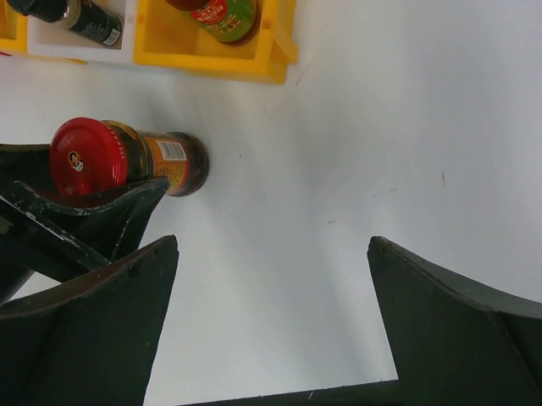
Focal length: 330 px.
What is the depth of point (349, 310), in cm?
32.0
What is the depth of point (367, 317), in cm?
31.5
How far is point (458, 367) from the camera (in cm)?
7.7
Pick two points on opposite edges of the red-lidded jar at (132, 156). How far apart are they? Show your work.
Real span ~ 13.5 cm
Opposite edges: (50, 156), (207, 157)
Span in the image = sqrt((207 - 50)**2 + (157 - 156)**2) = 157 px
